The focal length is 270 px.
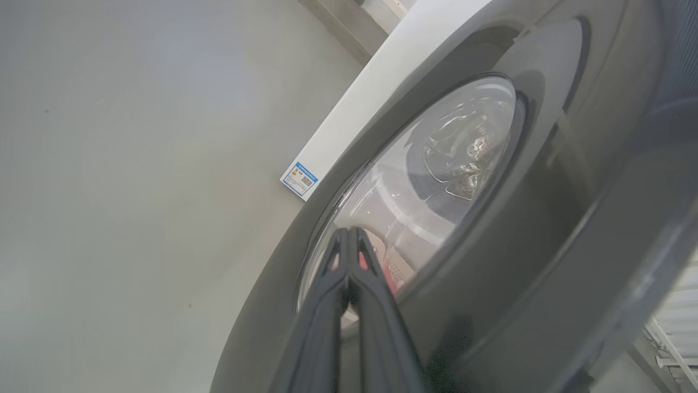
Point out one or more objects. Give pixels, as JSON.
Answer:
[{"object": "window", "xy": [426, 180]}]

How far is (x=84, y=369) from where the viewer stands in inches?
16.26
